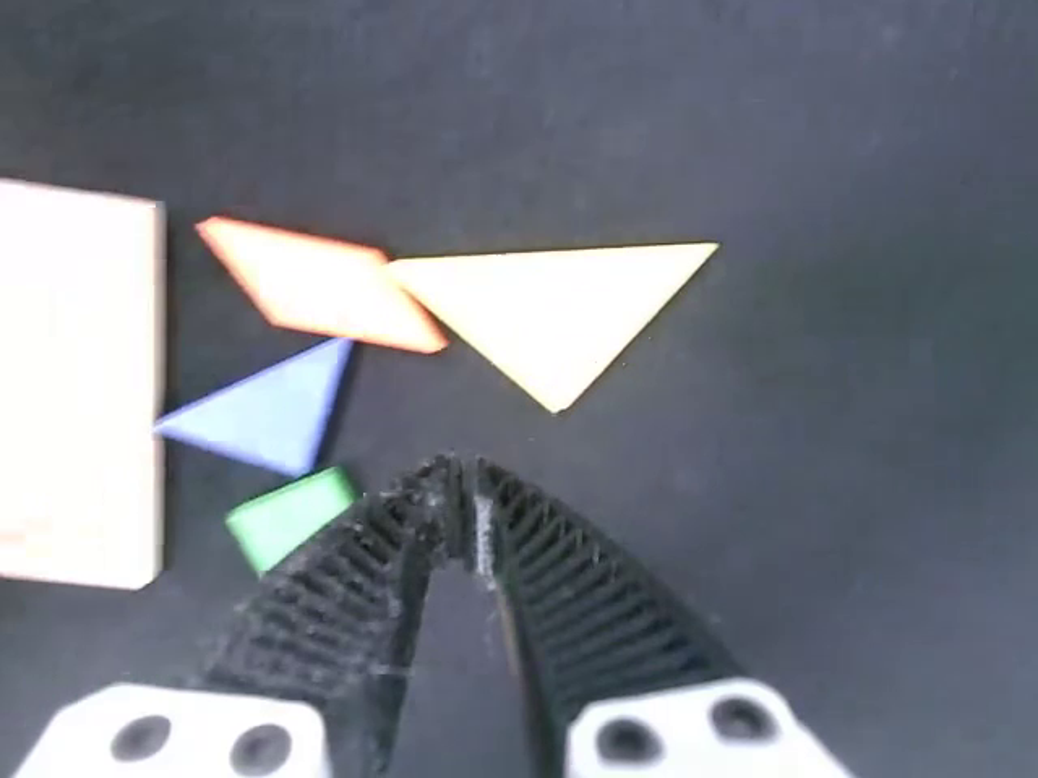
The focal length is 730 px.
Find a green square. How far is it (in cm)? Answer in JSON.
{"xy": [289, 516], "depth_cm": 23.7}
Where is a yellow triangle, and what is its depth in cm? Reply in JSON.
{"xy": [552, 308], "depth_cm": 23.3}
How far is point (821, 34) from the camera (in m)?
0.221
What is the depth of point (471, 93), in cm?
21.5
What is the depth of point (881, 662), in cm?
28.2
